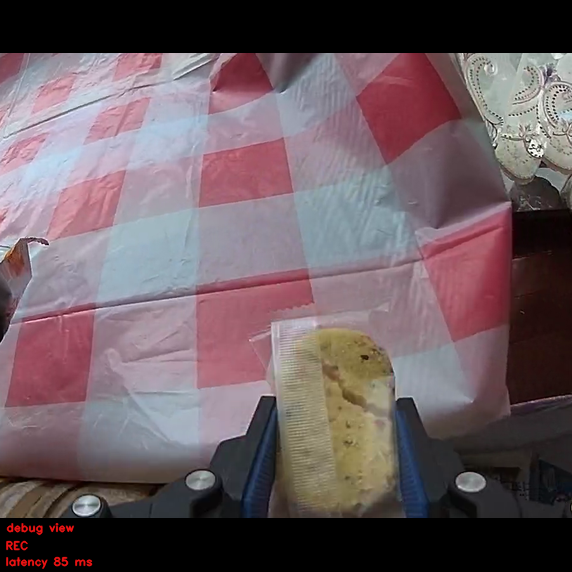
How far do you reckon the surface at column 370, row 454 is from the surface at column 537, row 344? 96.6 cm
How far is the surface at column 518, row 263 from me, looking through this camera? 97.1 cm
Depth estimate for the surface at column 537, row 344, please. 83.9 cm
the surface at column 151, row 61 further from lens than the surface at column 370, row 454 yes
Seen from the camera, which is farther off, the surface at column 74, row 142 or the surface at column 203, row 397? the surface at column 74, row 142
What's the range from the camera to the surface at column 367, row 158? 21.9 cm
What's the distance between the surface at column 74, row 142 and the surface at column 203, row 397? 26.5 cm
